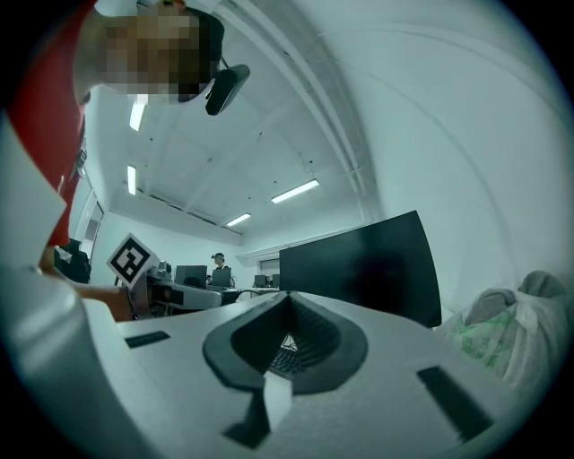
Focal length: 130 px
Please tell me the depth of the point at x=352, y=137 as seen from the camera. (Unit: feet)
Roughly 6.8ft from the viewpoint.
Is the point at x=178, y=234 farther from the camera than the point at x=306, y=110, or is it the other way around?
The more distant is the point at x=178, y=234.
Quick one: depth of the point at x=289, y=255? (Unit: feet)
Its depth is about 2.2ft.
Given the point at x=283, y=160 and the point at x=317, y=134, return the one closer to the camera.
I'd say the point at x=317, y=134.
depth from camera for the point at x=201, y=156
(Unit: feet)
Roughly 8.1ft from the viewpoint.
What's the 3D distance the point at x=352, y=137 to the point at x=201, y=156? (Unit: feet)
They're about 10.1ft apart.
